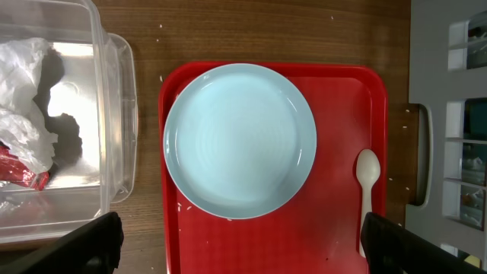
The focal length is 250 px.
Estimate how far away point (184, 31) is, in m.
0.295
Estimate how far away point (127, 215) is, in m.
0.295
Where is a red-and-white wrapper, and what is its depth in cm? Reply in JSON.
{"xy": [18, 171], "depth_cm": 24.9}
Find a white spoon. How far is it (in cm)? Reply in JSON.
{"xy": [367, 189], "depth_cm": 34.9}
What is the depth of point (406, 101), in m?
0.366
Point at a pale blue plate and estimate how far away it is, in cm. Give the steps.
Location: (240, 141)
Endpoints: (240, 64), (240, 218)
Apparent size = 218 - 64 = 154 px
Actual size ≈ 18.6 cm
Distance from the camera = focal length × actual size / apparent size = 250 × 18.6 / 154 = 30.2 cm
